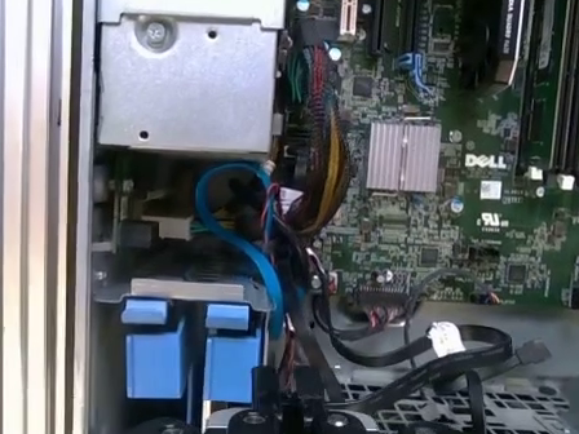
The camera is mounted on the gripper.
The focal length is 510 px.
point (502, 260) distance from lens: 14 in.
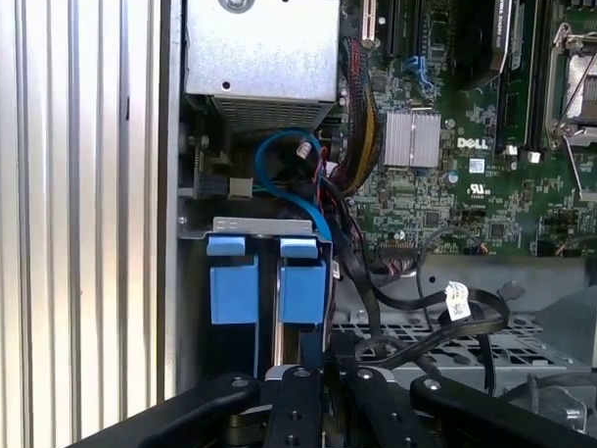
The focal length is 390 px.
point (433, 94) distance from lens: 12 in.
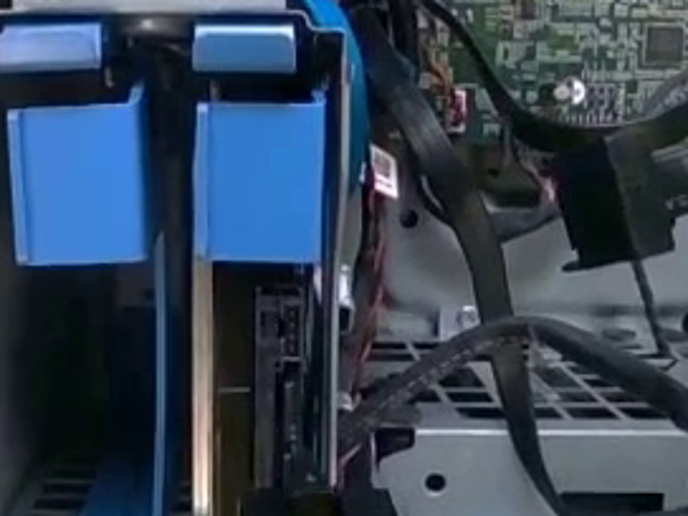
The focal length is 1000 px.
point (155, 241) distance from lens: 7 in.
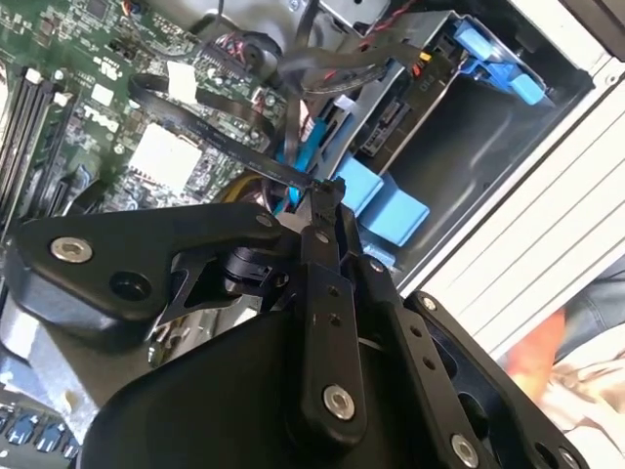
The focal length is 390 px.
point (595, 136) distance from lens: 14 in.
